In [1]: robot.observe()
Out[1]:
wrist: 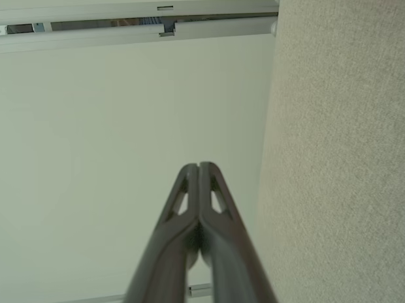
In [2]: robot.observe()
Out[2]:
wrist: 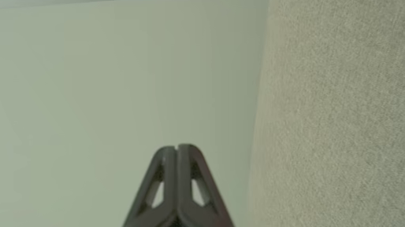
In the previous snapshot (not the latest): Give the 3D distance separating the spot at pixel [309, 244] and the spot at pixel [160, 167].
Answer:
Roughly 651 mm
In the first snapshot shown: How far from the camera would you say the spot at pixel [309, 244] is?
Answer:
Roughly 329 mm
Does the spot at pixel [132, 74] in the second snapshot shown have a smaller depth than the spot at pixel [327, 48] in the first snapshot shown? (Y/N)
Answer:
N
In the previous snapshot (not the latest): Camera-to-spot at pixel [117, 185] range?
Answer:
Roughly 952 mm
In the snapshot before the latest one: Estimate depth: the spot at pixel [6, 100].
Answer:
Roughly 743 mm
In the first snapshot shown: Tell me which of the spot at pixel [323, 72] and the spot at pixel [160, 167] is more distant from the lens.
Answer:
The spot at pixel [160, 167]
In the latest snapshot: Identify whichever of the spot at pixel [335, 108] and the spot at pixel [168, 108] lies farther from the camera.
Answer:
The spot at pixel [168, 108]
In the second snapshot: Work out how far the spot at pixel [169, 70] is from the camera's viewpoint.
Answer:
Roughly 836 mm
